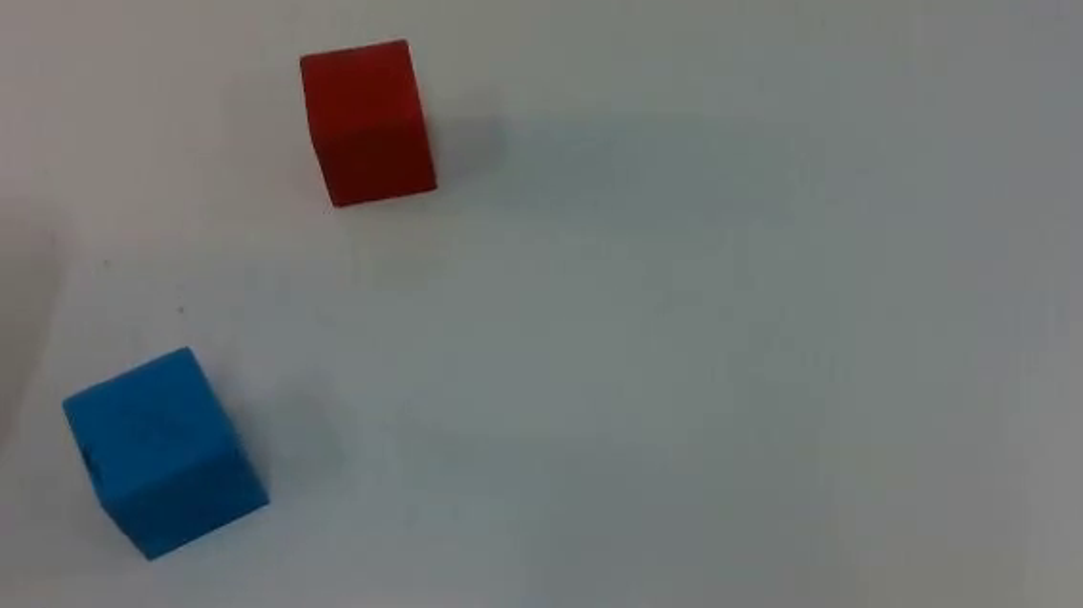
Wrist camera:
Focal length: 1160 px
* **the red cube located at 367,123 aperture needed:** 5 centimeters
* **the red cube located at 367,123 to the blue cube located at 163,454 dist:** 17 centimeters
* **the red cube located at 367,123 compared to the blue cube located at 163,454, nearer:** the blue cube
